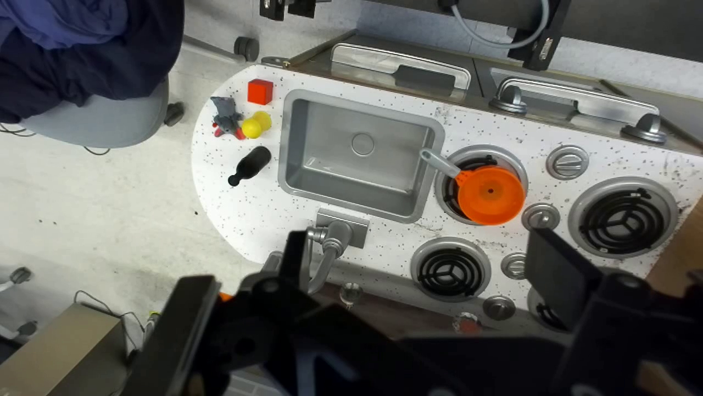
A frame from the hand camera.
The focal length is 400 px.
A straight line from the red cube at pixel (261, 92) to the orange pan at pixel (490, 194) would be 0.372 meters long.
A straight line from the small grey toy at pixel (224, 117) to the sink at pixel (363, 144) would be 0.232 meters long.
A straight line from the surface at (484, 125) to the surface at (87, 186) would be 1.528 meters long.
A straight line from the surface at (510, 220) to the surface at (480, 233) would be 0.084 meters long.
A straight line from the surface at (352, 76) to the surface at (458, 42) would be 0.530 meters long.
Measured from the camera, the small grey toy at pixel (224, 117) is 0.631 meters away.
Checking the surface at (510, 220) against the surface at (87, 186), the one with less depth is the surface at (510, 220).
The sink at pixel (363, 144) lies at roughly 0.700 meters from the camera.
